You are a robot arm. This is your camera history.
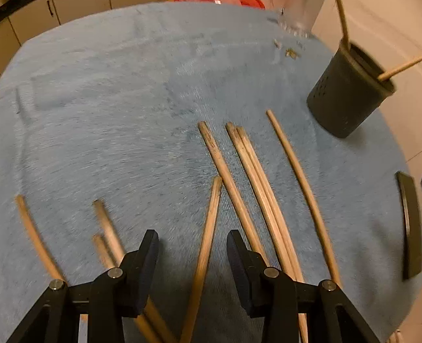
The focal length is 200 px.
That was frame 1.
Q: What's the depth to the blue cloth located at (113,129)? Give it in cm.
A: 15.2cm
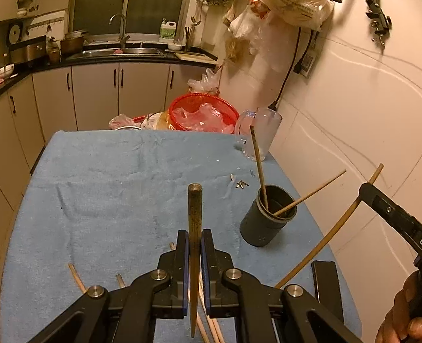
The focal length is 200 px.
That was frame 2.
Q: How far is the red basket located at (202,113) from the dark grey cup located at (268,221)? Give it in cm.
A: 62.3cm
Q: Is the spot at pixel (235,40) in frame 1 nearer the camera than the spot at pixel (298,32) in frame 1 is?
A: Yes
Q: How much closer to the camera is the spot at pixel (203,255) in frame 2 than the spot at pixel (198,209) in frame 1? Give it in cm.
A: 4.1cm
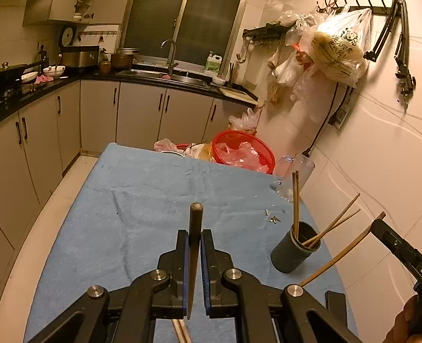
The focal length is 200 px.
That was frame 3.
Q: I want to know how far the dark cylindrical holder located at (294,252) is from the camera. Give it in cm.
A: 36.4cm
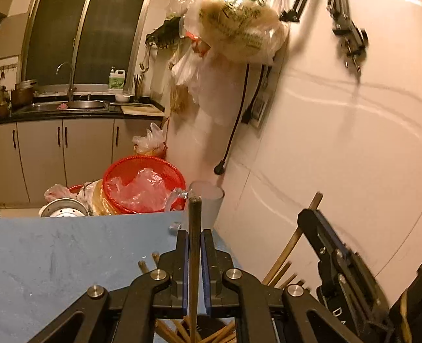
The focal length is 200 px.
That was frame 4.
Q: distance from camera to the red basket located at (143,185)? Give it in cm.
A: 69.1cm
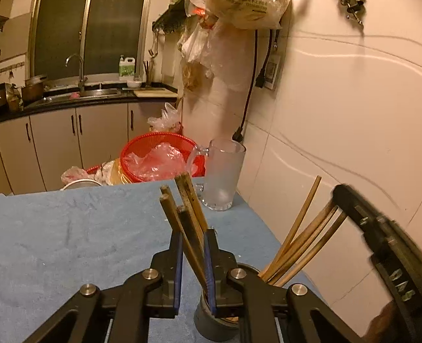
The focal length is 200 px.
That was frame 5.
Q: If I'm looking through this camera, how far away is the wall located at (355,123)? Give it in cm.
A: 32.1cm
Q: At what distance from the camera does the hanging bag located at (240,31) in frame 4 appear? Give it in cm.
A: 38.2cm
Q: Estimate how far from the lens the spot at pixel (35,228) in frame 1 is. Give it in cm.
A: 10.5cm
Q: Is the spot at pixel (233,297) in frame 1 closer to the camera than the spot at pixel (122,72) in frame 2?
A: Yes
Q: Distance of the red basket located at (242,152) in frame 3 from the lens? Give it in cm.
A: 88.5cm
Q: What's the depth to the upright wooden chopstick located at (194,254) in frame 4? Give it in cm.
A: 10.8cm
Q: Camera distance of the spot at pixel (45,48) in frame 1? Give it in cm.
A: 20.6cm
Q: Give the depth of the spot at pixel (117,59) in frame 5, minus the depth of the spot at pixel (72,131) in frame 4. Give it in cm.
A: 43.5cm
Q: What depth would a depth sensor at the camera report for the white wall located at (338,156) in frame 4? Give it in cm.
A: 34.9cm
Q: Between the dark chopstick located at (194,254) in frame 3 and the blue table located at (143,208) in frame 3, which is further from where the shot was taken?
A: The blue table
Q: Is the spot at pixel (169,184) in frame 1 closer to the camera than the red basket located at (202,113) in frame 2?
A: Yes
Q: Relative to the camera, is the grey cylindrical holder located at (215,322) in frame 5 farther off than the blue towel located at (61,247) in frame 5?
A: No
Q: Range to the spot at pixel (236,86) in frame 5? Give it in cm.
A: 58.7cm
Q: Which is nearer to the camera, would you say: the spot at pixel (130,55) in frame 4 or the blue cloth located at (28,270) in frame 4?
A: The blue cloth located at (28,270) in frame 4
